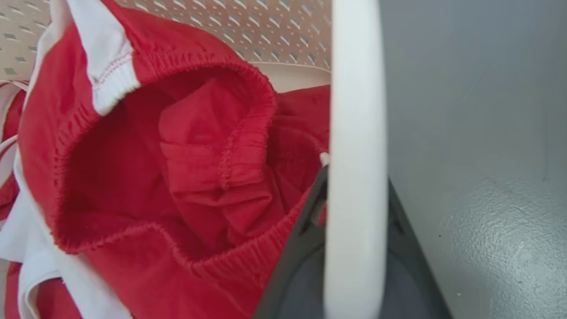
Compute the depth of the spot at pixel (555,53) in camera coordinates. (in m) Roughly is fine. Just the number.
0.20
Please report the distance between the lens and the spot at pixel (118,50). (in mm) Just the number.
158
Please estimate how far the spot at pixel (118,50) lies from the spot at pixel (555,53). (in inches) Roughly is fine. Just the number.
9
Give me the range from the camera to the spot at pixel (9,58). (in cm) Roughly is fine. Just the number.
25
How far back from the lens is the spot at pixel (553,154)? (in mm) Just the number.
198
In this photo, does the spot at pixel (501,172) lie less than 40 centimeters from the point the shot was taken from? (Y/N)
Y
